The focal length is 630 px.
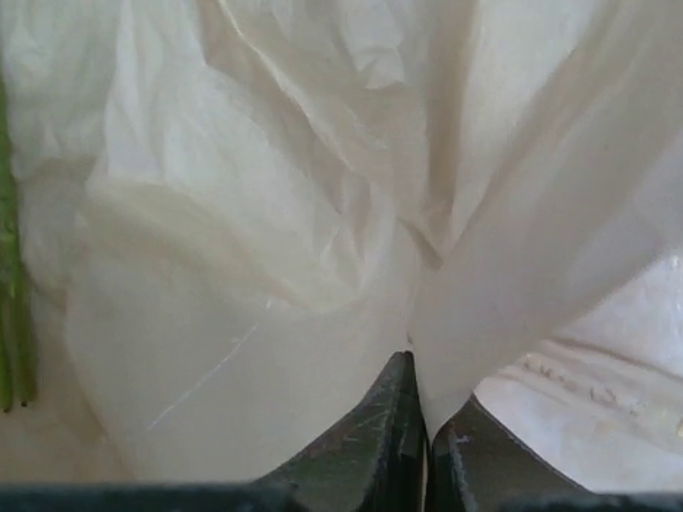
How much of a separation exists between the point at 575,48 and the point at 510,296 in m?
0.08

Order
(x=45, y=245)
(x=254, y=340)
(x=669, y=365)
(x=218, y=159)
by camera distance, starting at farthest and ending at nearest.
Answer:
(x=45, y=245), (x=254, y=340), (x=218, y=159), (x=669, y=365)

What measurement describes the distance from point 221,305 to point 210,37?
0.09 metres

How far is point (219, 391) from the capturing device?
247 mm

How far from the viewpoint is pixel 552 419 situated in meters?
0.20

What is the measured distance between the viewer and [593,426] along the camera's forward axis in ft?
0.66

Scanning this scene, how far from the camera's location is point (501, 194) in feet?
0.71

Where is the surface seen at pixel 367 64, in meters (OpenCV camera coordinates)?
(0.009, -0.062, 0.208)

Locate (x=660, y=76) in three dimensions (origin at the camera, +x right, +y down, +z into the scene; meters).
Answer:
(0.103, -0.059, 0.193)

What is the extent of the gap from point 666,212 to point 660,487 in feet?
0.31

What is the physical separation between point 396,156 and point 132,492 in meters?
0.19

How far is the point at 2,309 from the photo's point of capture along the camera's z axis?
0.27 m

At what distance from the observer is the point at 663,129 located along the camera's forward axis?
0.19m

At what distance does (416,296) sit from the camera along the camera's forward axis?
0.23 m

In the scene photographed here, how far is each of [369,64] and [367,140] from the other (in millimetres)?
25

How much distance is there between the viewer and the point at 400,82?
8.22 inches

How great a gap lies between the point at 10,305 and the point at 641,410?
24.1 cm

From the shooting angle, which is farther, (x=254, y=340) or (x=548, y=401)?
(x=254, y=340)

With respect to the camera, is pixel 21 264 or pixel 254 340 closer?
pixel 254 340

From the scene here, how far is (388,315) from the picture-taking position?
0.23 m

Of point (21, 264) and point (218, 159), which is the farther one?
point (21, 264)

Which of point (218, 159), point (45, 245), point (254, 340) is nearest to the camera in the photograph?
point (218, 159)

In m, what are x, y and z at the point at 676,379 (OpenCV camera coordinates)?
(0.109, 0.041, 0.191)
